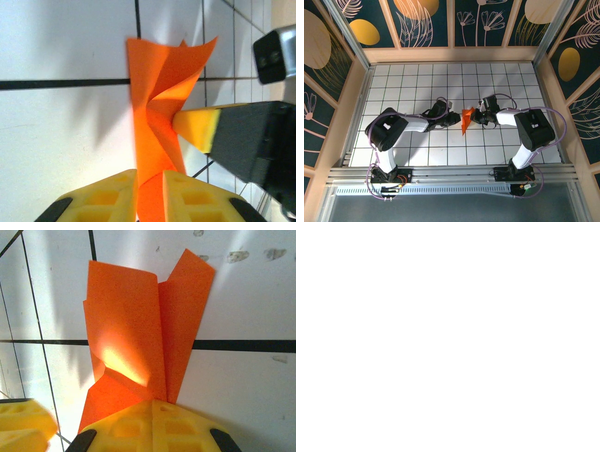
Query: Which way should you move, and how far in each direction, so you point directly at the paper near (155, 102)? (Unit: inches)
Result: Go 0.2 inches to the right and 0.7 inches up.
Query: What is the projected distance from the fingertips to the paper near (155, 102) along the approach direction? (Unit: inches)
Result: The paper near (155, 102) is 2.2 inches ahead.
